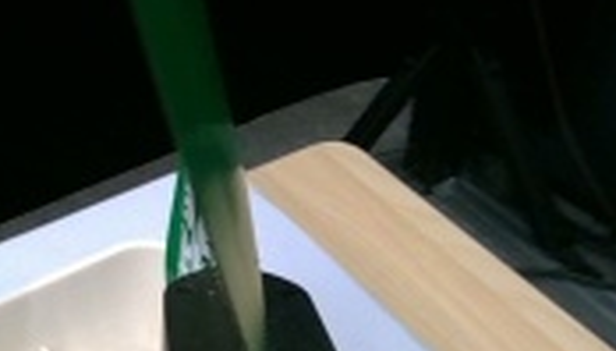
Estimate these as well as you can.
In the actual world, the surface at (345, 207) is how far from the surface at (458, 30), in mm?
867 mm
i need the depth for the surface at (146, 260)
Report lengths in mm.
347 mm
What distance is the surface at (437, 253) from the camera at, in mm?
508 mm
